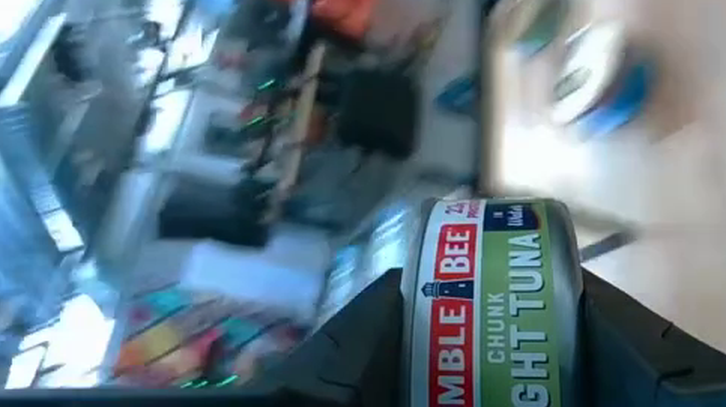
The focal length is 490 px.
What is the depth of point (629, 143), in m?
0.404
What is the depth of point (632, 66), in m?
0.379
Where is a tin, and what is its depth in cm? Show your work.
Pixel: (490, 335)
Edges: (405, 335), (576, 335)
Apparent span = 576 − 405 = 171 px
Physical span ≈ 2.8 cm
Depth = focal length × physical span / apparent span = 490 × 2.8 / 171 = 8.0 cm
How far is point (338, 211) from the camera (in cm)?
410.6
